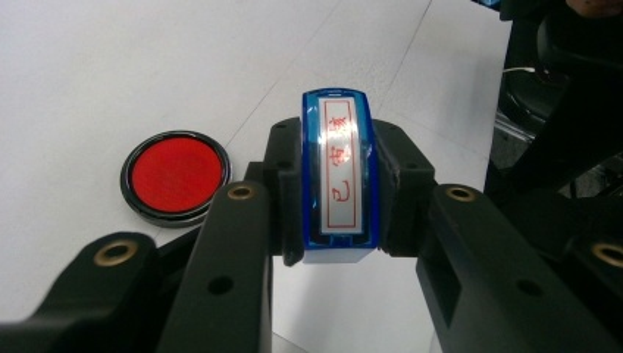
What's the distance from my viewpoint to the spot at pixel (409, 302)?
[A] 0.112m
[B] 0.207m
B
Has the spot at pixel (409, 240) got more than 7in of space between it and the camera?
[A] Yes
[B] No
B
